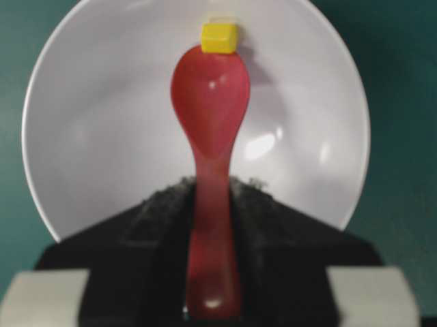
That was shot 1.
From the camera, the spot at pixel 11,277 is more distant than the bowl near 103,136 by 5.0 cm.
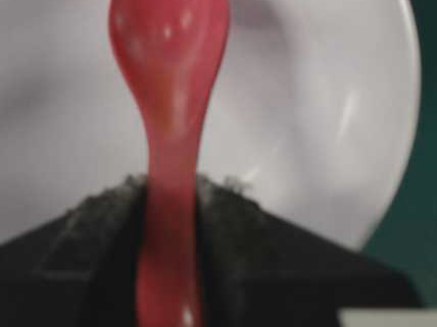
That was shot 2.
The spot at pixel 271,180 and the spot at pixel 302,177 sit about 1.3 cm from each other.
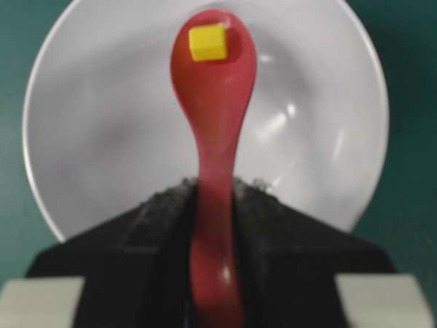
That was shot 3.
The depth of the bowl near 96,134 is 23.7 cm.
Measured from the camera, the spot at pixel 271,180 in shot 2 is 22.9 cm away.
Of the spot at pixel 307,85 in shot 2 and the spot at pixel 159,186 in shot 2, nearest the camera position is the spot at pixel 159,186 in shot 2.
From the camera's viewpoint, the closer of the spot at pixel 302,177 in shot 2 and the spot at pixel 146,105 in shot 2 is the spot at pixel 146,105 in shot 2.
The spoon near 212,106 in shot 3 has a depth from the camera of 17.1 cm.
